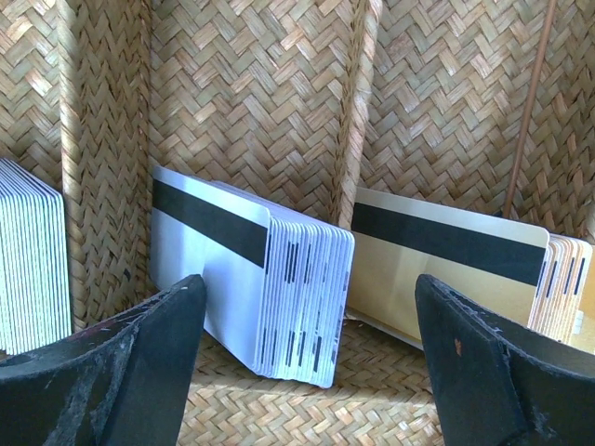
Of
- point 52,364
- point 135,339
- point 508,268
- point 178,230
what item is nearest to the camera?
point 52,364

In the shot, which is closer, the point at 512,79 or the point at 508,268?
the point at 508,268

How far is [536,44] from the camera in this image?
16.5 centimetres

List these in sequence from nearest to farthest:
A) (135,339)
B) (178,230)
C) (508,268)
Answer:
1. (135,339)
2. (508,268)
3. (178,230)

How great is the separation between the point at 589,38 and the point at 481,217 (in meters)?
0.083

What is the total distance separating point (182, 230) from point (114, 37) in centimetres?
7.2

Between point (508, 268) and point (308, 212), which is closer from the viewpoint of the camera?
point (508, 268)

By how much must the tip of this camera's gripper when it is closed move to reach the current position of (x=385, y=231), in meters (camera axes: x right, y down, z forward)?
(0.031, -0.018, 0.015)

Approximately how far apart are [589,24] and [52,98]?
21.9cm

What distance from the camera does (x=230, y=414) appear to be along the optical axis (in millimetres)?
213

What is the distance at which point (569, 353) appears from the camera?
3.01 inches

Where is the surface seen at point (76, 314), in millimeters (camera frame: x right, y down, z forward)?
(-72, 30, 135)

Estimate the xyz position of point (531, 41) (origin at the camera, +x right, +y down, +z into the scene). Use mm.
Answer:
(100, -78, 164)

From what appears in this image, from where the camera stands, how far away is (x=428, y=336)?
0.129m

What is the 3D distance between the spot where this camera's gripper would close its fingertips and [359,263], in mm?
34

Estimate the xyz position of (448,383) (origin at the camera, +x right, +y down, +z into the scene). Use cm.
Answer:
(4.2, 4.5, 10.9)

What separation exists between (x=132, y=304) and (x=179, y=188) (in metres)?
0.056

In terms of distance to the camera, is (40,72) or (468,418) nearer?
(468,418)

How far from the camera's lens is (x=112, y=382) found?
8.1 cm

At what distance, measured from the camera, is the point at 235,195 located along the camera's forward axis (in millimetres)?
137

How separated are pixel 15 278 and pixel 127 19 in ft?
0.315

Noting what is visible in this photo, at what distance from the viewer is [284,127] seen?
17.5cm

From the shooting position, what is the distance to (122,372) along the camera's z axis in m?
0.085

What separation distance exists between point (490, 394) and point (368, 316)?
0.094 m

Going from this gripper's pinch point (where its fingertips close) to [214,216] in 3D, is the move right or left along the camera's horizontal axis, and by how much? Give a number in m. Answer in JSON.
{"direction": "left", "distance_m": 0.035}

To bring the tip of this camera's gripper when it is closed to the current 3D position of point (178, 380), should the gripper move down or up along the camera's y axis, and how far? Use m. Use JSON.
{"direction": "down", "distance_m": 0.025}

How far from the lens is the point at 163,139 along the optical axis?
177mm
